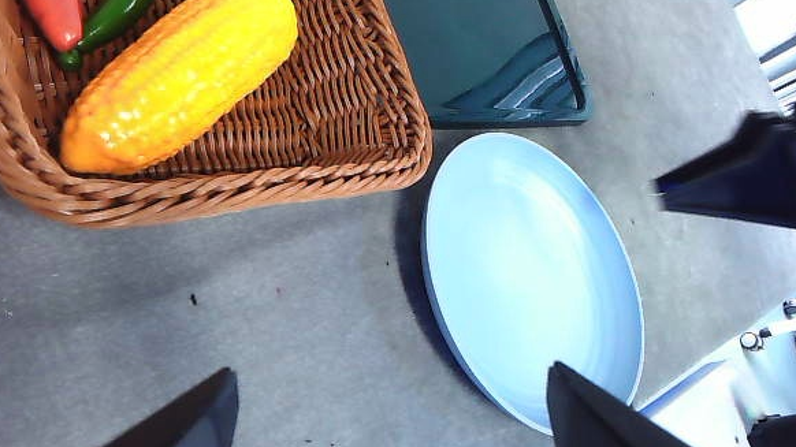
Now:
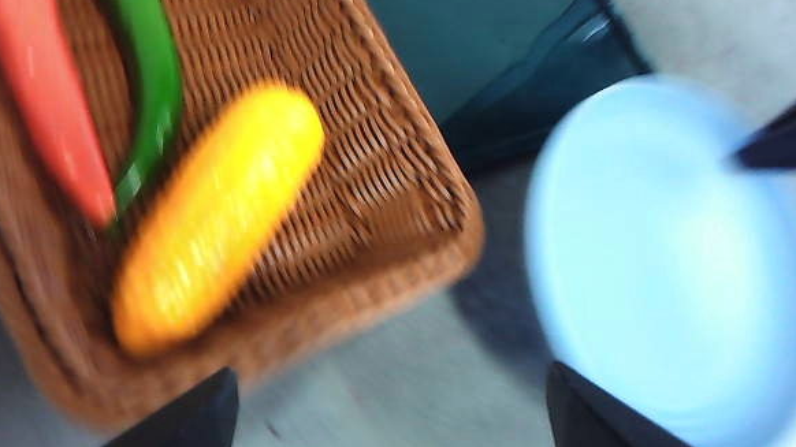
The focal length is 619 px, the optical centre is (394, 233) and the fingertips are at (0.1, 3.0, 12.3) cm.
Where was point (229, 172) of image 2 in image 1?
[206, 27]
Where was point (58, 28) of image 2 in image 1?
out of view
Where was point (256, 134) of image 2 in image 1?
[237, 7]
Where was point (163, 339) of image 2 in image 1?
[112, 159]
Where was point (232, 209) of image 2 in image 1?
[203, 61]
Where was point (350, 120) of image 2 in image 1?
[322, 37]
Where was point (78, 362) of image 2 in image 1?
[34, 146]
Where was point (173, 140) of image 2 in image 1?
[147, 4]
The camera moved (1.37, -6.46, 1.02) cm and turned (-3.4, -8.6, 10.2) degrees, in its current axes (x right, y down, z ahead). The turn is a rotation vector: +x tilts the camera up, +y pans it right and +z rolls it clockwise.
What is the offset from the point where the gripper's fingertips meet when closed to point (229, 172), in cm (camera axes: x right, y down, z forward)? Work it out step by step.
In image 1: (206, 27)
Lens distortion: small
With the camera's turn undone = (206, 27) rotated by (3.4, 8.6, -10.2) degrees = (265, 22)
Parallax in y = 22 - 172 = -150 px
Pixels from centre = 22 - 233 = -211 px
Depth = (focal length * move down - pixels from centre * move ahead) / parallax = (619 * (-6.46) - (-211) * 1.02) / (-150) = (-3998.74 - (-215.22)) / (-150) = -3783.52 / (-150) = 25.2 cm
Right of the camera = (x - centre x) * depth / focal length = (229 - 394) * 25.2 / 619 = -6.7 cm
Down from the camera = (y - centre y) * depth / focal length = (172 - 233) * 25.2 / 619 = -2.5 cm
From the fingertips = (right, down, depth) - fingertips = (-6.7, -2.5, 25.2) - (0.1, 3.0, 12.3) = (-6.8, -5.5, 12.9) cm
Between the fingers? no
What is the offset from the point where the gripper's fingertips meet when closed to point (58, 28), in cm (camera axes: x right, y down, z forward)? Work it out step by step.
In image 1: out of view, so can't triangulate
Depth by eye ≈ 27.1 cm
Right of the camera = (x - centre x) * depth / focal length = (58 - 394) * 27.1 / 619 = -14.7 cm
Down from the camera = (y - centre y) * depth / focal length = (28 - 233) * 27.1 / 619 = -9.0 cm
From the fingertips = (right, down, depth) - fingertips = (-14.7, -9.0, 27.1) - (0.1, 3.0, 12.3) = (-14.8, -12.0, 14.8) cm
Between the fingers? no
